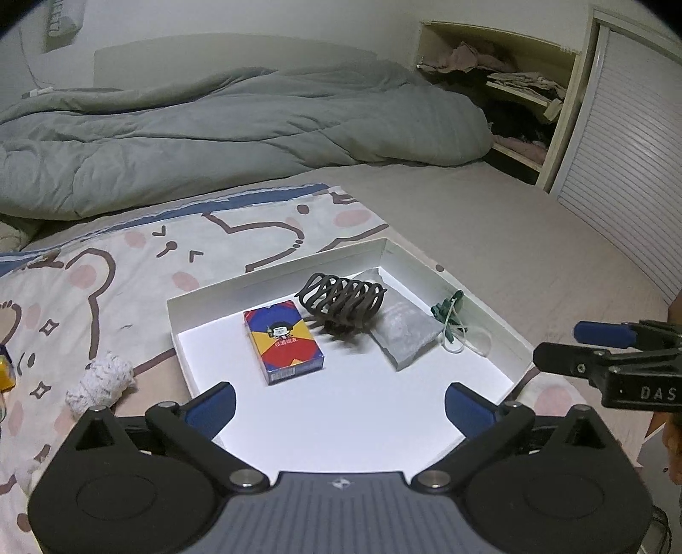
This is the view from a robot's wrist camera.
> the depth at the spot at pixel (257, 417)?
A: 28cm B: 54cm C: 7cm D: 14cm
A
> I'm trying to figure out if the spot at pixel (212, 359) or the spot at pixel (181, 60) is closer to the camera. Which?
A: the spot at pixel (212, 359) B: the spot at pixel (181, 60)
A
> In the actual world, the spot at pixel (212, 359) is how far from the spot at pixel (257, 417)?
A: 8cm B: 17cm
A
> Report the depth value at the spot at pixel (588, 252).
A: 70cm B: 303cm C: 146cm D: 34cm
A
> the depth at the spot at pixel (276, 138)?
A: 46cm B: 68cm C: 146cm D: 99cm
B
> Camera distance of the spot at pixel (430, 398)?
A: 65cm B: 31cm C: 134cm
B
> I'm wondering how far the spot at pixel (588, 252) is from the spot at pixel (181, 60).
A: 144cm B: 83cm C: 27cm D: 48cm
A
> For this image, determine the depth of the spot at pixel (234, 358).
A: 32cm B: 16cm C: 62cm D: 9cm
A
